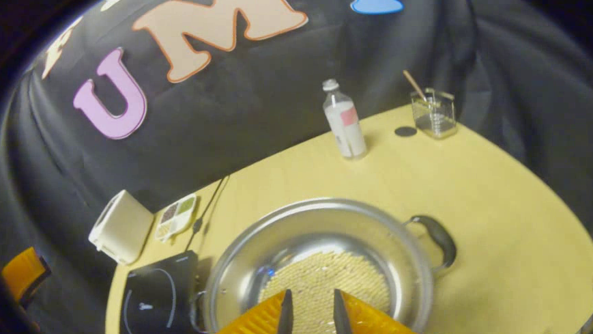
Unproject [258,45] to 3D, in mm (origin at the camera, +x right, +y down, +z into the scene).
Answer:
(-96, -335, 443)

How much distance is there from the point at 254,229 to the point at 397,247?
7.46 inches

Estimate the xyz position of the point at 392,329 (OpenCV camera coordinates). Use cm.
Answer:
(4.5, 8.6, 6.8)

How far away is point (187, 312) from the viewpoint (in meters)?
0.232

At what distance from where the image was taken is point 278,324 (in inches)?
3.26

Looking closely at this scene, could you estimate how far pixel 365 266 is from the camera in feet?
0.820

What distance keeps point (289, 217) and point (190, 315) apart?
0.238m

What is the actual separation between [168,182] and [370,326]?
716mm

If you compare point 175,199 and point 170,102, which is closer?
point 170,102

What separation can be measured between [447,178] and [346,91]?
36.3 cm

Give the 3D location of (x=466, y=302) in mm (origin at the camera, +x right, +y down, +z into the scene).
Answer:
(196, 168, 145)

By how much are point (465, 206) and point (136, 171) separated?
32.72 inches

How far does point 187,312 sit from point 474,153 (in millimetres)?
609

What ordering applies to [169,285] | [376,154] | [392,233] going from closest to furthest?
[392,233] → [169,285] → [376,154]

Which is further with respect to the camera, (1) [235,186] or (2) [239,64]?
(1) [235,186]

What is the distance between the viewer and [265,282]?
279 millimetres

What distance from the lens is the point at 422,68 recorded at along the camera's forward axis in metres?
0.496

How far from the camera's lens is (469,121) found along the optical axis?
0.596 m

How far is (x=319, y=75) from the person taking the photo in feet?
1.676

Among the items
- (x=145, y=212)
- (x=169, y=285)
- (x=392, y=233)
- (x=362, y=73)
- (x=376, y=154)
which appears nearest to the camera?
(x=392, y=233)

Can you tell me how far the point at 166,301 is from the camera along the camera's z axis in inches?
10.18

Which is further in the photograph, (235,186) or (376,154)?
(235,186)

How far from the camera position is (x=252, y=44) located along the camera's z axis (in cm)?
43.9
